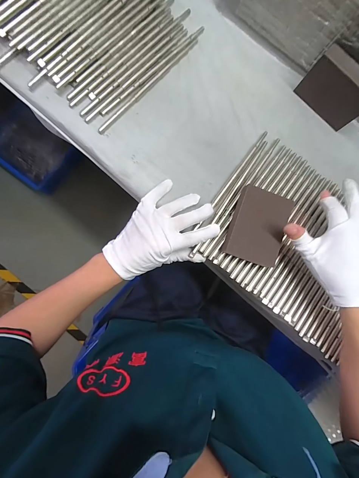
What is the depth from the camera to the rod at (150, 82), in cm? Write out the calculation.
Edges: (100, 134), (197, 37)
True size parallel to the image plane ≈ 20.4 cm
Size in the image = √((197 - 100)² + (134 - 37)²) = 137 px
Focal length ≈ 230 px
Distance from the camera = focal length · true size / size in the image = 230 · 20.4 / 137 = 34.2 cm
